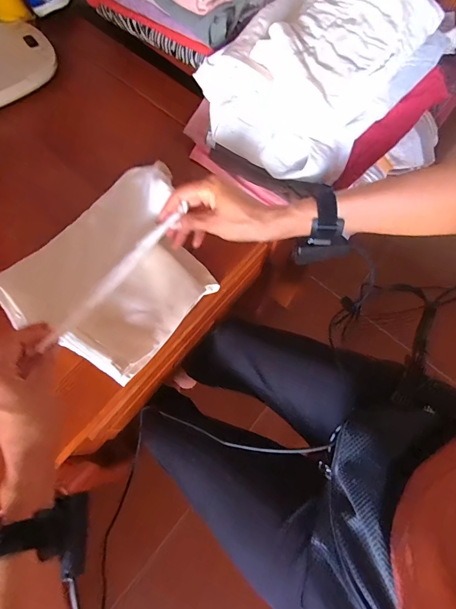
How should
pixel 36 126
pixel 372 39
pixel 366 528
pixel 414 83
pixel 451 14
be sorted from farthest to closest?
pixel 451 14 > pixel 36 126 > pixel 414 83 > pixel 372 39 > pixel 366 528

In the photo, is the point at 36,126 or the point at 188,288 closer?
the point at 188,288

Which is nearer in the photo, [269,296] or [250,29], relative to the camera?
[250,29]

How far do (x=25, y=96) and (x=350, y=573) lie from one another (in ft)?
2.666

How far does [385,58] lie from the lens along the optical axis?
0.444 metres

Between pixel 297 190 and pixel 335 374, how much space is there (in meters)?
0.269

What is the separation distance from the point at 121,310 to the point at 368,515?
14.59 inches

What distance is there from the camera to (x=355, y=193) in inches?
16.01

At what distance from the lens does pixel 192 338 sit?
0.585m

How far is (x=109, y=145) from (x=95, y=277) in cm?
24.6

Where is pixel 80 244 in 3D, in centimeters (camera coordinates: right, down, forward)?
(-20.4, -8.3, 50.9)

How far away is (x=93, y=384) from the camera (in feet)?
1.578

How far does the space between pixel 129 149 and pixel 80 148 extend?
0.259 ft

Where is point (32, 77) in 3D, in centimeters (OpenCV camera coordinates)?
(-32.8, -37.9, 62.0)

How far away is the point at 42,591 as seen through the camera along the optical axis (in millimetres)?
276

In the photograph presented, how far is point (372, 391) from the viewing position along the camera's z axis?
0.506 metres

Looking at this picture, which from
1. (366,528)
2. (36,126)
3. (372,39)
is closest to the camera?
(366,528)

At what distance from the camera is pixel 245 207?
1.368 feet

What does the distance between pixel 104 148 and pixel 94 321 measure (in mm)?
303

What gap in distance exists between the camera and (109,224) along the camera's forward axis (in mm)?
520

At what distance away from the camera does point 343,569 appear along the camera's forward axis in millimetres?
371

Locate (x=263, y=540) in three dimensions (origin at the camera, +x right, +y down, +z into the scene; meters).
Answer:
(0.048, 0.314, 0.484)
